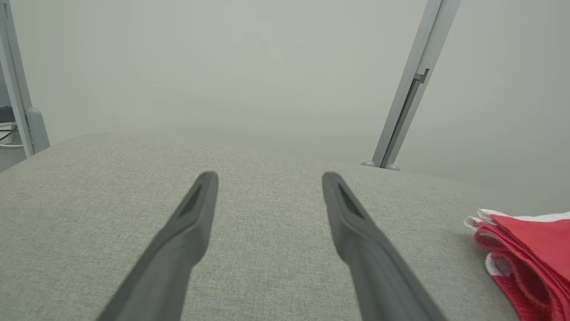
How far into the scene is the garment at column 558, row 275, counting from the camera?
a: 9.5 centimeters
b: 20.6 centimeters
b

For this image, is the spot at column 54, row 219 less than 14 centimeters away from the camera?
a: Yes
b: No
b

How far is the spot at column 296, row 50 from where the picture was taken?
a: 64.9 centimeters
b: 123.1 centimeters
a

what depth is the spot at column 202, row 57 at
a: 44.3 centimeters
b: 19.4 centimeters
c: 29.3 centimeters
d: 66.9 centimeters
d

